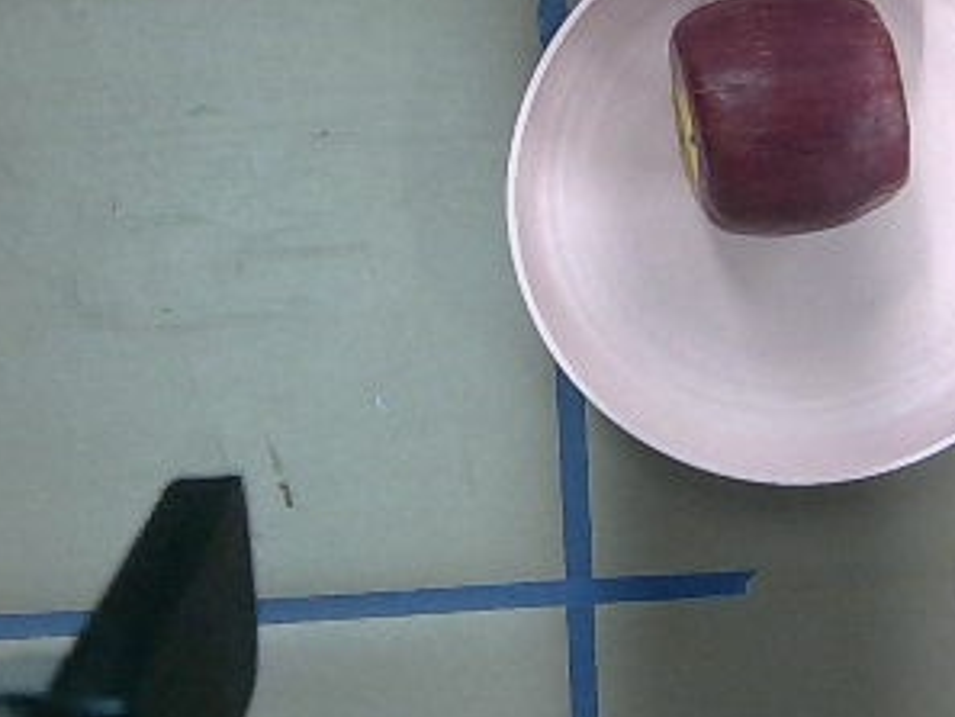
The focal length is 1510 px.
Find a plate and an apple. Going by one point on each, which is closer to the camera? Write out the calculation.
Plate: at (827, 358), depth ≈ 52.4 cm
Apple: at (792, 104), depth ≈ 42.8 cm
Compare the depths: 42.8 < 52.4
Closer to the camera: apple
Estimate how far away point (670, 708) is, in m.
0.56
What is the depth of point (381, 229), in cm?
51.4
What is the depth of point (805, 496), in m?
0.54
